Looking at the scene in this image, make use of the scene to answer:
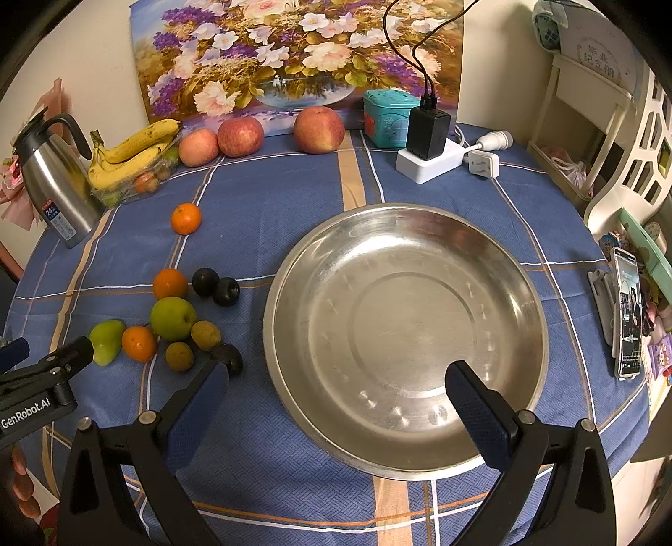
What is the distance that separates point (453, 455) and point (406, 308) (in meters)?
0.127

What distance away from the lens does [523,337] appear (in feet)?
0.580

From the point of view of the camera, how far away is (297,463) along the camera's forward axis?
151mm

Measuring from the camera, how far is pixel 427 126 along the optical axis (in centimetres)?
24.7

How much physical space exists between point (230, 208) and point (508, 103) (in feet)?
2.035

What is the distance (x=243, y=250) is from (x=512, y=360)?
0.906 ft

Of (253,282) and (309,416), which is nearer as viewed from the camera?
(309,416)

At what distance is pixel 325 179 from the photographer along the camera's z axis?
0.994ft

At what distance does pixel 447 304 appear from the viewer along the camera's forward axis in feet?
0.703

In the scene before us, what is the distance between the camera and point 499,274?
0.684 ft

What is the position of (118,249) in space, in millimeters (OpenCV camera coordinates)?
(-308, -55, 267)

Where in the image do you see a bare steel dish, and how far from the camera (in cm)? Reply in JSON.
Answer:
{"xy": [403, 466], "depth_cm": 12.6}

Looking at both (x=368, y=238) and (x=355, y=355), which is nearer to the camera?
(x=355, y=355)

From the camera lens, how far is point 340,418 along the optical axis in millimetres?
162

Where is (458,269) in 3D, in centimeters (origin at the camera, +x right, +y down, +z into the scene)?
(12.1, -1.9, 23.0)

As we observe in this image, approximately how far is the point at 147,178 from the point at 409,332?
1.443ft

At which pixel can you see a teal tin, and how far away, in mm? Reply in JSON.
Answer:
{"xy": [389, 118], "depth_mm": 305}

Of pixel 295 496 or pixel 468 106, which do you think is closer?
pixel 295 496

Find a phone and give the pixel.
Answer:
(628, 319)

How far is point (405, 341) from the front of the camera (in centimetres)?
19.9

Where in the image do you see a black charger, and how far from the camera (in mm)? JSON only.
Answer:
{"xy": [429, 135], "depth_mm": 254}

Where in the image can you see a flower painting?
[294,55]
